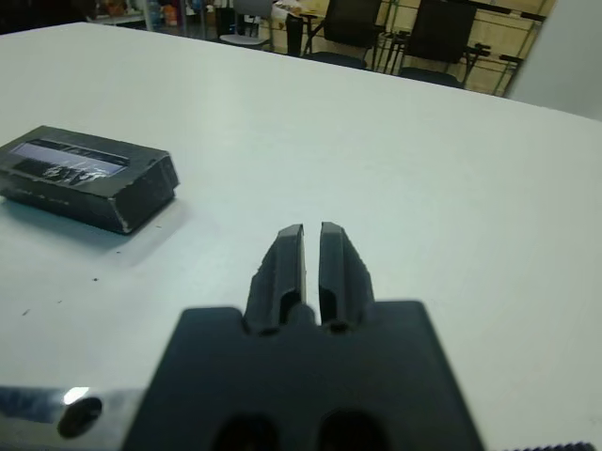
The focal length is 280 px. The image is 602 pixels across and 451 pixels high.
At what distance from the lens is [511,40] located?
7.525ft

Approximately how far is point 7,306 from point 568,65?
3.18 metres

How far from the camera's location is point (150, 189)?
18.3 cm

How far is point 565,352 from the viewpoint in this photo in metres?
0.14

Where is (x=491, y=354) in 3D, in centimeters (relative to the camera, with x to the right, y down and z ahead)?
(9.1, 5.8, 14.0)

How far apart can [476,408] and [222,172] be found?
0.759ft

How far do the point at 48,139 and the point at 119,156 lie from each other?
6.5 cm

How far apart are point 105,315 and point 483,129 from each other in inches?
18.32

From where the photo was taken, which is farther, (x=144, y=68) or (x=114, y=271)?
(x=144, y=68)

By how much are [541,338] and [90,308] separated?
0.23 meters

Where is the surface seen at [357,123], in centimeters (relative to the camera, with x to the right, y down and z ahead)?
(6.0, -15.0, 35.6)

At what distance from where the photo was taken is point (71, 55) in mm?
458

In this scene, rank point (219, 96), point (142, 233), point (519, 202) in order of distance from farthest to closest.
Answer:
1. point (219, 96)
2. point (519, 202)
3. point (142, 233)

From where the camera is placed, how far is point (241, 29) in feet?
9.48

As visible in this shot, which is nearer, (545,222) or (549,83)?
(545,222)

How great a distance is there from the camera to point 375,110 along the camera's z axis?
39.7cm

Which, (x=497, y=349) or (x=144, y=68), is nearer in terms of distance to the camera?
(x=497, y=349)

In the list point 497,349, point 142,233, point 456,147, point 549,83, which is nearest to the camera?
point 497,349

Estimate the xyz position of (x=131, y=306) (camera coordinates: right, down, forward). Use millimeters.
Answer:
(-90, 33, 139)

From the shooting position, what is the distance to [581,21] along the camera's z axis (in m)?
1.89

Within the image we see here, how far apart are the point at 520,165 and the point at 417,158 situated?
0.12 metres

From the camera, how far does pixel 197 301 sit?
14.5 cm

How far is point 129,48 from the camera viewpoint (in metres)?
0.52
